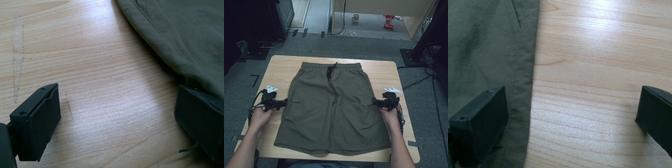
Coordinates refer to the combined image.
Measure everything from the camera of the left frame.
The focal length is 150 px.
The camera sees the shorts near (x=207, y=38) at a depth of 0.12 metres.
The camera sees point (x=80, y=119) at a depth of 0.10 metres.
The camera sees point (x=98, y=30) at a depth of 0.14 metres.
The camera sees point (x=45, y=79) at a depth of 0.11 metres.
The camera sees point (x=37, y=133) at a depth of 0.07 metres.
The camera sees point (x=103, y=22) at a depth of 0.14 metres.
